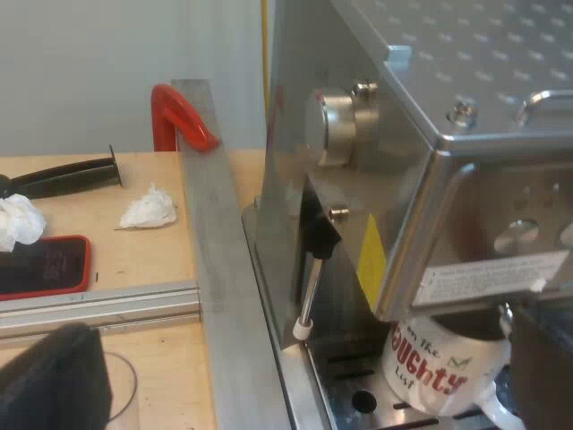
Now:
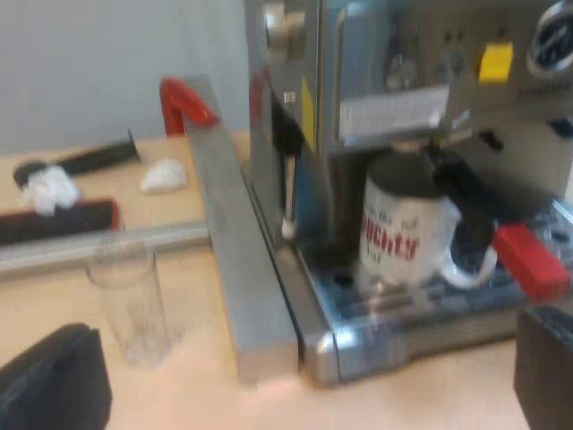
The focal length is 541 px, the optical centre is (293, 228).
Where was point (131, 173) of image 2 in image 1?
[108, 197]
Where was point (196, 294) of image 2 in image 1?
[178, 381]
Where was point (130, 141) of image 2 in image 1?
[111, 159]
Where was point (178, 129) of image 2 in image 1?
[169, 143]
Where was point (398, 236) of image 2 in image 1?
[442, 369]
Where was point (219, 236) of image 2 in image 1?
[214, 316]
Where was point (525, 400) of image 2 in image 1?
on the gripper
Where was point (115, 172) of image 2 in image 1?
[91, 195]
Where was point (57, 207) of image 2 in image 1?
[17, 241]
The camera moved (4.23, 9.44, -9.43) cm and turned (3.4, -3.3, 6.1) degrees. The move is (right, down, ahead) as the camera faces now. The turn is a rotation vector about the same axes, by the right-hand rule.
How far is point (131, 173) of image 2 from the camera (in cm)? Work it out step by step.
Same point in image 1: (108, 197)
Lens distortion: small
Without the rotation = (108, 197) rotated by (-3.4, 3.3, -6.1) degrees = (142, 247)
Disparity in y = 247 − 173 = 74 px
Pixels from centre = 247 − 228 = 19 px
Depth = (focal length × move down − pixels from centre × move ahead) ÷ disparity = (541 × 9.44 − 19 × (-9.43)) ÷ 74 = (5107.04 − (-179.17)) ÷ 74 = 5286.21 ÷ 74 = 71.4 cm
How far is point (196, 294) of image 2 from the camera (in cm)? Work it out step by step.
Same point in image 1: (178, 381)
Lens distortion: small
Without the rotation = (178, 381) rotated by (-3.4, 3.3, -6.1) degrees = (227, 424)
Disparity in y = 424 − 294 = 130 px
Pixels from centre = 424 − 228 = 196 px
Depth = (focal length × move down − pixels from centre × move ahead) ÷ disparity = (541 × 9.44 − 196 × (-9.43)) ÷ 130 = (5107.04 − (-1848.28)) ÷ 130 = 6955.32 ÷ 130 = 53.5 cm
